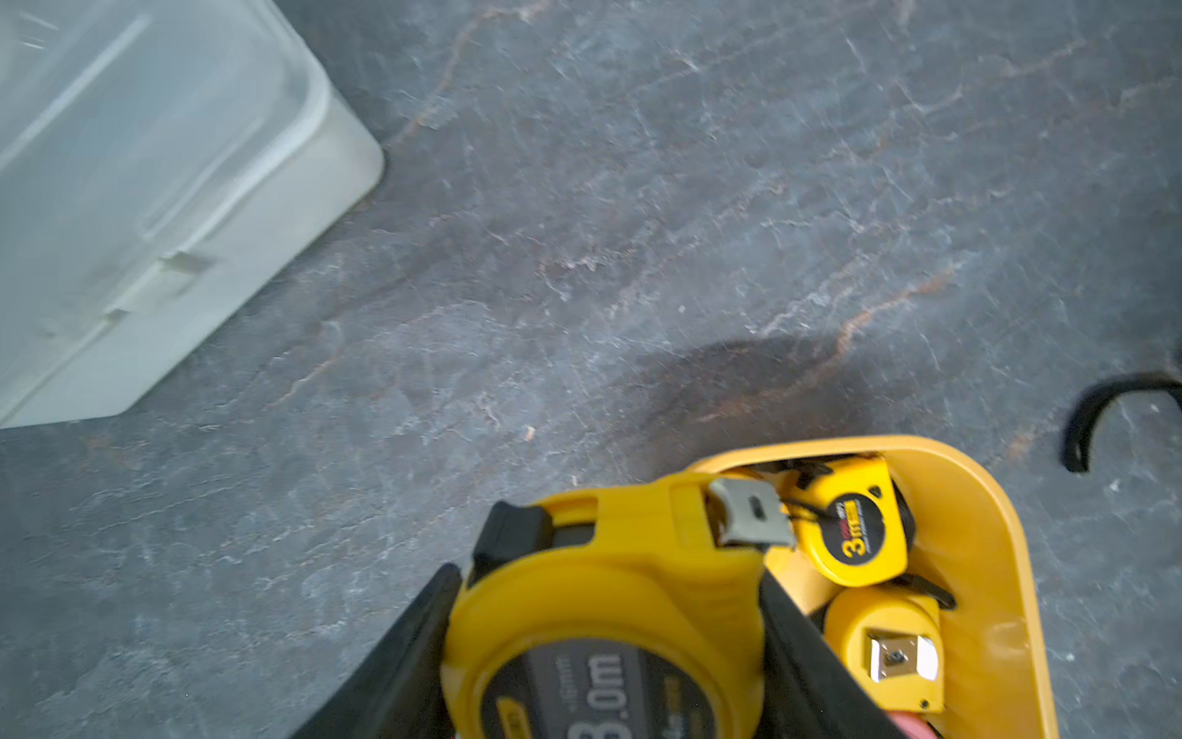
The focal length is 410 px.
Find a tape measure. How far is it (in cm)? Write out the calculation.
Position in the image: (605, 629)
Edges: (454, 605), (758, 605)
Size in pixels = 758 - 454 = 304 px
Actual size: about 5.0 cm
Distance from the camera = focal length * actual size / size in pixels = 410 * 5.0 / 304 = 6.7 cm
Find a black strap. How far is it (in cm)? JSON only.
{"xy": [1077, 444], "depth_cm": 23.1}
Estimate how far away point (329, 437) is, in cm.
26.6
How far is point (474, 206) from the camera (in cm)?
26.8
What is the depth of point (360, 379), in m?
0.267
